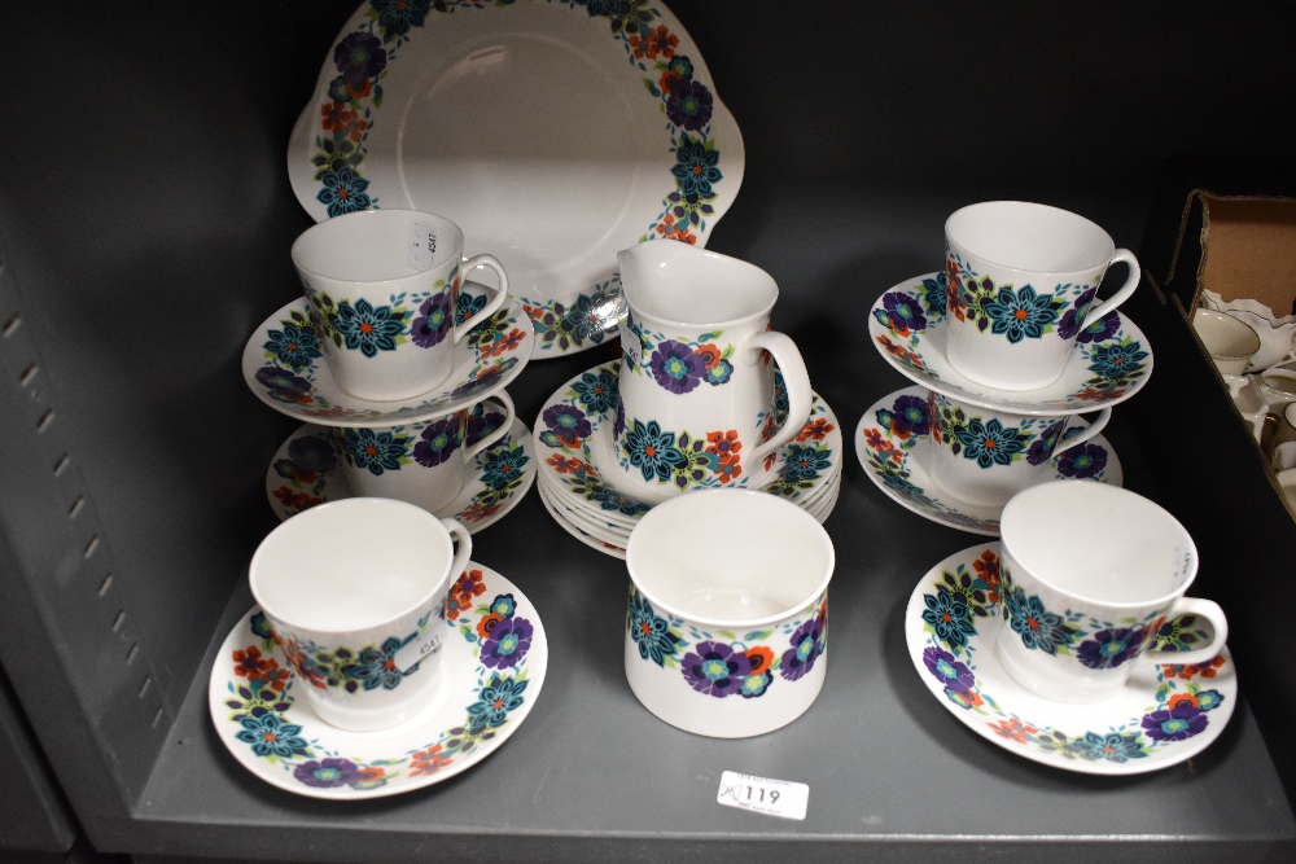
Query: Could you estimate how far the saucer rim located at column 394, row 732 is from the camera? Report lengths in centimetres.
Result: roughly 77.2 centimetres
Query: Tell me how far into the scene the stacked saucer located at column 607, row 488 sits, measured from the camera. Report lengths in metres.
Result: roughly 0.871 metres
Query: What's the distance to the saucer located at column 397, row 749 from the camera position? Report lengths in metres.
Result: roughly 0.764 metres
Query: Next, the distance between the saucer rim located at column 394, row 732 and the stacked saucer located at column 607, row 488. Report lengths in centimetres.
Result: roughly 17.0 centimetres
